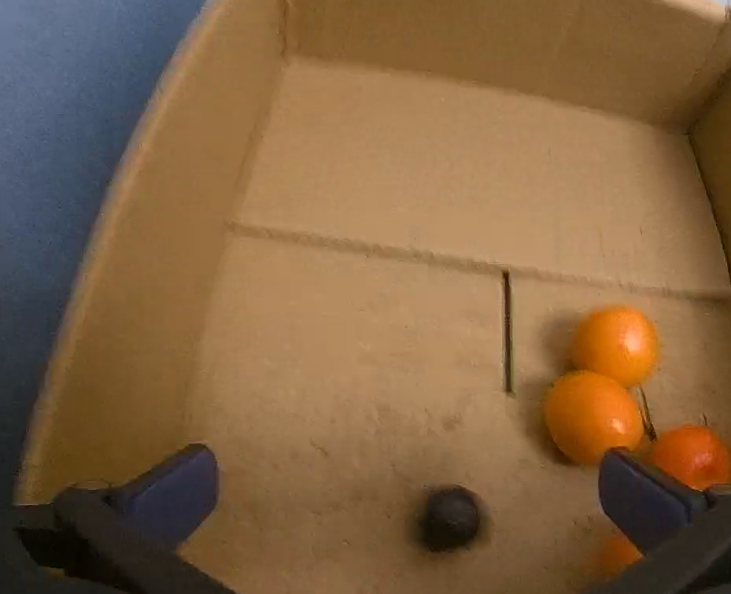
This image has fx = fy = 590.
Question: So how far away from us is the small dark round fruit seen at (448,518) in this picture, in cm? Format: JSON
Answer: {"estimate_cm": 20.2}

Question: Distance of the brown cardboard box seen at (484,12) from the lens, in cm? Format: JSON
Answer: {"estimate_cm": 29.1}

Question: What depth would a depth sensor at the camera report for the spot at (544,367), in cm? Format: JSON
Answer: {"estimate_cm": 25.2}

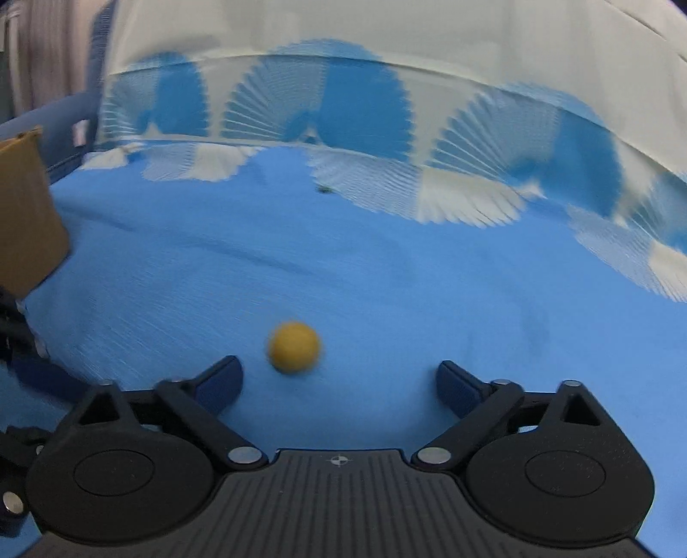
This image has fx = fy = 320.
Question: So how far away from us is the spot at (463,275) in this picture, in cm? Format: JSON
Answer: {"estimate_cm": 21.2}

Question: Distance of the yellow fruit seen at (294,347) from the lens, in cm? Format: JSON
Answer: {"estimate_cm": 14.7}

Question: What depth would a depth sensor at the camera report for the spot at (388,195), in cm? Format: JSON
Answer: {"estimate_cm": 30.0}

